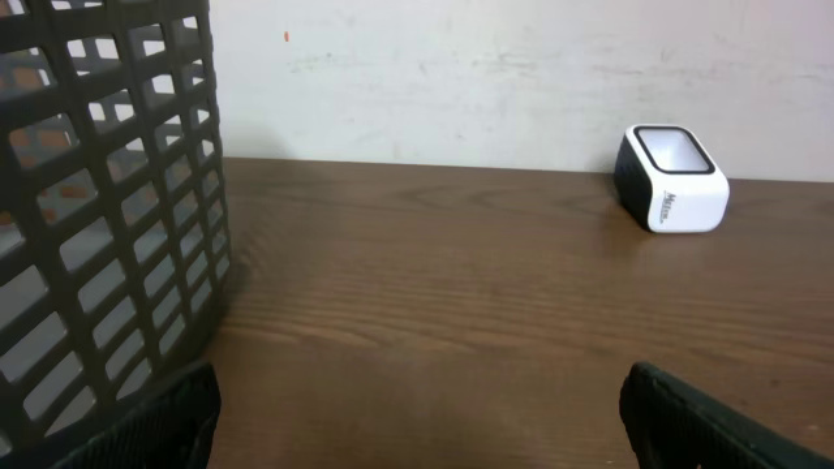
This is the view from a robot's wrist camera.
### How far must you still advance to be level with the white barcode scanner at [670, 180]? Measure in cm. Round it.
35 cm

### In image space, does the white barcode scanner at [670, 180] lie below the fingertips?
no

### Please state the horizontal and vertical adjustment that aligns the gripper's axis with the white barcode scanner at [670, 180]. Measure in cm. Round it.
26 cm to the right, 7 cm down

